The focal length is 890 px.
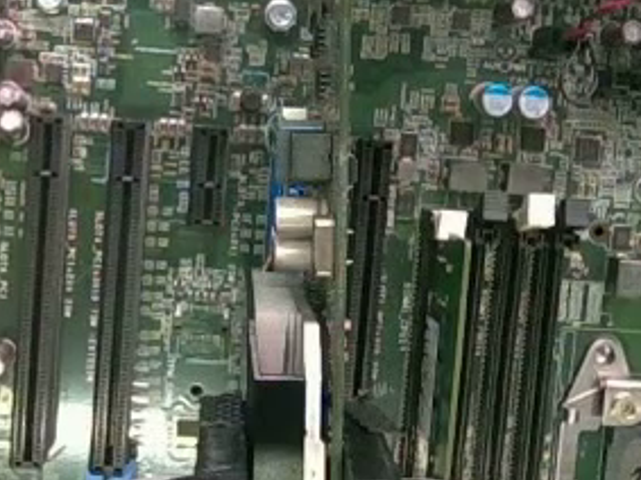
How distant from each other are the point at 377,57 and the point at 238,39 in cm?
3.6

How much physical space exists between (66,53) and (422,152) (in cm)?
9.5

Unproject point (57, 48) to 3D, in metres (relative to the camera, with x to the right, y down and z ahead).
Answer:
(-0.067, -0.048, 0.218)

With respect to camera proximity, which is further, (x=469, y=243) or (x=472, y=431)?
(x=472, y=431)

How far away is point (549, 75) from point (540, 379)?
0.080 m

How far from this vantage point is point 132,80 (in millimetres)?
222

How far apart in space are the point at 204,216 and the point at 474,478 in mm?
100

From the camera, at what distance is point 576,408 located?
0.247 meters

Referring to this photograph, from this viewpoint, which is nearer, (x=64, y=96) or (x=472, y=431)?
(x=64, y=96)

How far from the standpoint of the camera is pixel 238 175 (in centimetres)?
22.8

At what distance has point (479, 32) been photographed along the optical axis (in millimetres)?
230

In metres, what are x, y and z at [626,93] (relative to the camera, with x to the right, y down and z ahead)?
(0.079, -0.038, 0.235)

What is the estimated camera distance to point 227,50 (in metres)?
0.223

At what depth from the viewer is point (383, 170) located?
0.750 feet

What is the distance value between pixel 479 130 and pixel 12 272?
12.6 cm

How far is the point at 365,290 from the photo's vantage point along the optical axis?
0.771 ft

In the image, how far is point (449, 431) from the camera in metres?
0.244

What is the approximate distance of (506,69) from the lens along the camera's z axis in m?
0.232

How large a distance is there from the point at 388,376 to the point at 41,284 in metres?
0.093

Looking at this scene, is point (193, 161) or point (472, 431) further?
point (472, 431)

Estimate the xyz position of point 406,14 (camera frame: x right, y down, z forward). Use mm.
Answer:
(22, -58, 226)
